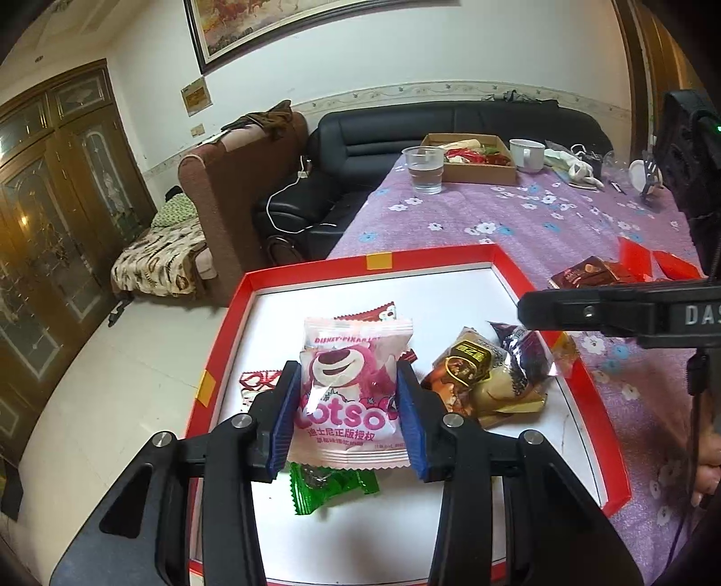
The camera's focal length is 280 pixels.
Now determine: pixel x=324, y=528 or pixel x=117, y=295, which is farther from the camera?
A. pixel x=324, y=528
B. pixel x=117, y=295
B
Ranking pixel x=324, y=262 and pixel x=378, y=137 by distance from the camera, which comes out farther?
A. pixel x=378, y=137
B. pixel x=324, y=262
A
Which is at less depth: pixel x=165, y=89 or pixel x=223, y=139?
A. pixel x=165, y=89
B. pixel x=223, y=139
B
